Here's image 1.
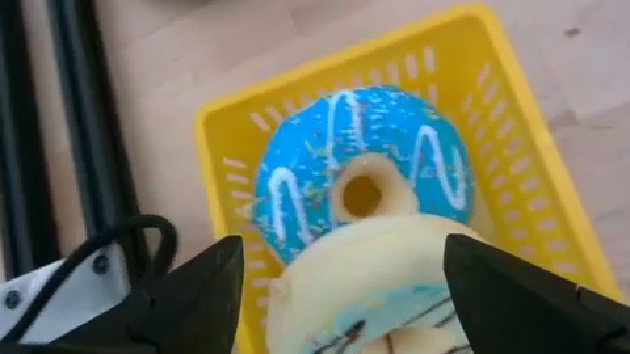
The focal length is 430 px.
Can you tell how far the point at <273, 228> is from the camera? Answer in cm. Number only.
15.8
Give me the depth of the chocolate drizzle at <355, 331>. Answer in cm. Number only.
13.0
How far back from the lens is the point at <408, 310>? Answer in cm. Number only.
13.0
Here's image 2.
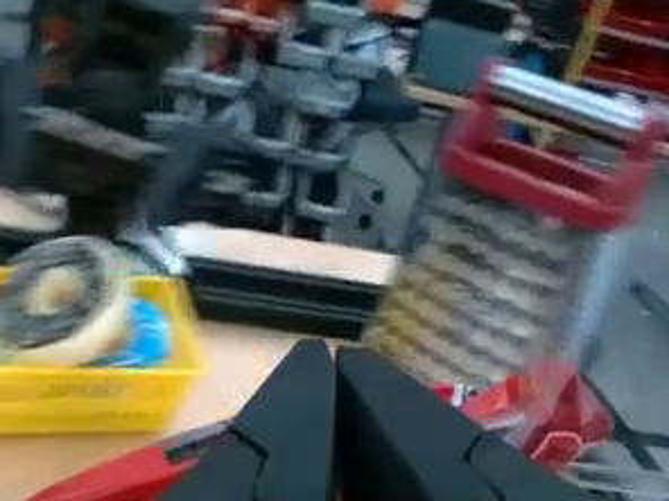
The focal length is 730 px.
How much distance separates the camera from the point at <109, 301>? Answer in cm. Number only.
40.4
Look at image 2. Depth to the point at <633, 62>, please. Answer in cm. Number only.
347.7
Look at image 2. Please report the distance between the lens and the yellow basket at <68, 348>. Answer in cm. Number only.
39.3
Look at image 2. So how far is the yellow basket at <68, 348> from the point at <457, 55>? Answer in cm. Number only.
184.9
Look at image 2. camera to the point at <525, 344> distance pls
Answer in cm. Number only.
46.1
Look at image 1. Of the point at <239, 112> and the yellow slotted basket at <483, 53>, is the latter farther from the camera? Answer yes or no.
No.
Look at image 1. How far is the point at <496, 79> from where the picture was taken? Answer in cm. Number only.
15.0
